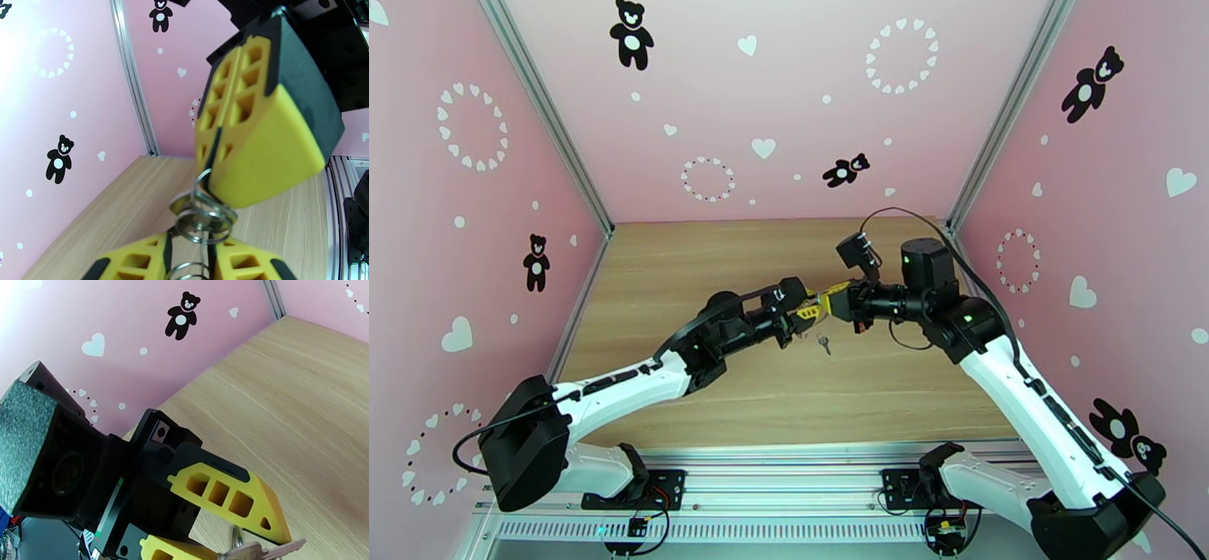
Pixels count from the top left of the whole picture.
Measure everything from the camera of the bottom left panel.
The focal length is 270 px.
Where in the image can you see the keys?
(274, 553)

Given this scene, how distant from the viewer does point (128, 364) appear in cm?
75.7

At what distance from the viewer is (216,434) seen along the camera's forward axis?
23.09 inches

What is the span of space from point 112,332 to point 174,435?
2.027 feet

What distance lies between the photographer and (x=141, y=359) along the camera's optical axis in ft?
2.513

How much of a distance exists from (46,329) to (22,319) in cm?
8.8

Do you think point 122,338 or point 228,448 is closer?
point 228,448

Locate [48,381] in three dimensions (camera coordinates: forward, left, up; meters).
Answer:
(0.173, 0.098, 0.030)

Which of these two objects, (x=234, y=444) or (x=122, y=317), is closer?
(x=234, y=444)

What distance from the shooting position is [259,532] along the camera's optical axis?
0.361 ft

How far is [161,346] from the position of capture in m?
0.773

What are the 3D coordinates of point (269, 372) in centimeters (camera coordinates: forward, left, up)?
(64.3, -20.9, 12.3)

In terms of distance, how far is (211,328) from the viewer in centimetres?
80.3

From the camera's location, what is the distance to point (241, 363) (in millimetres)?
723

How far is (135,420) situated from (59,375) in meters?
0.284

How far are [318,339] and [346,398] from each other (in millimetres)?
243

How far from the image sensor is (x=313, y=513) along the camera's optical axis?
367 mm

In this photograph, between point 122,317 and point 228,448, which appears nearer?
point 228,448
